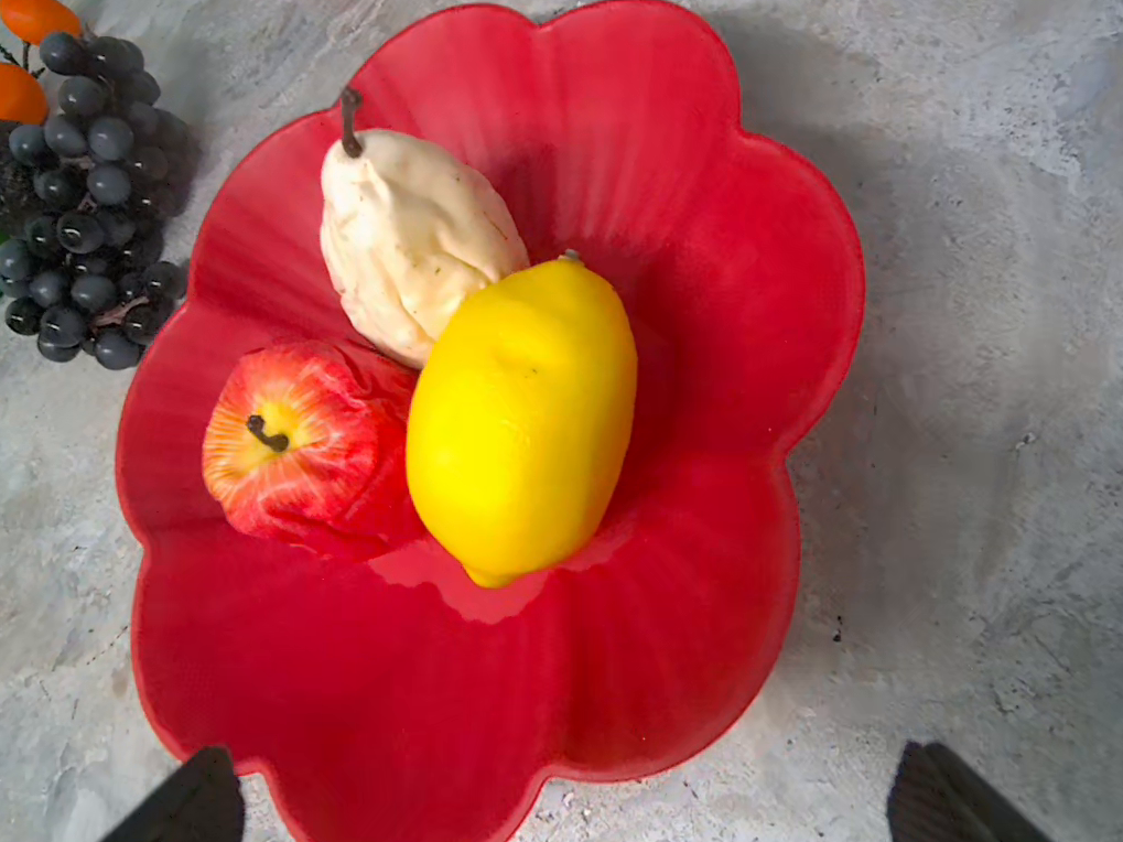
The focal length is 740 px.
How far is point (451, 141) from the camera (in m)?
0.288
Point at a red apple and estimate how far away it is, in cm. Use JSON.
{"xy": [293, 445], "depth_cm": 22.0}
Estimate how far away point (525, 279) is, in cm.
21.6
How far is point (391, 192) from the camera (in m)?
0.219
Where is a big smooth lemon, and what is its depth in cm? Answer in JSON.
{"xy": [519, 418], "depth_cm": 19.9}
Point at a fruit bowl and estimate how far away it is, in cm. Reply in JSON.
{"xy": [470, 715], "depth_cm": 21.2}
